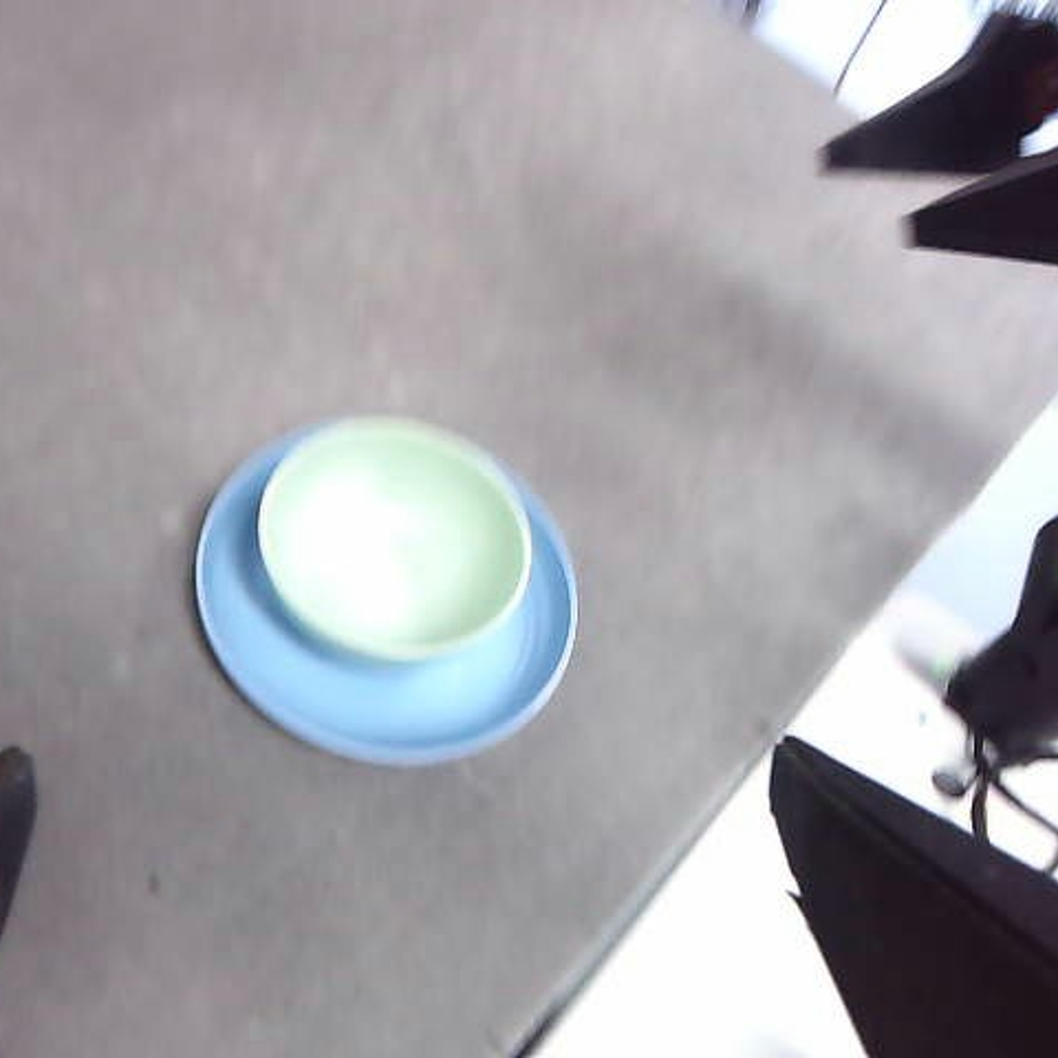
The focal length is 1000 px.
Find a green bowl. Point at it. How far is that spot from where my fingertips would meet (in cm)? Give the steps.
Where the fingertips would meet: pixel (414, 770), depth ≈ 12.3 cm
Green bowl: pixel (393, 523), depth ≈ 55.6 cm
Ahead = object depth - fingertip depth = 55.6 - 12.3 = 43.3 cm
Right of the fingertips ≈ -0.9 cm
Down from the fingertips ≈ -3.3 cm
Distance = √(ahead² + right² + down²) = √(43.3² + (-0.9)² + (-3.3)²) = 43.4 cm
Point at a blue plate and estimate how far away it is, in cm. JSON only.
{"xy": [446, 706], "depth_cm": 50.3}
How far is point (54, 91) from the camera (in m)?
0.73
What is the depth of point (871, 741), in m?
0.54
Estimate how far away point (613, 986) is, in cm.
45.2
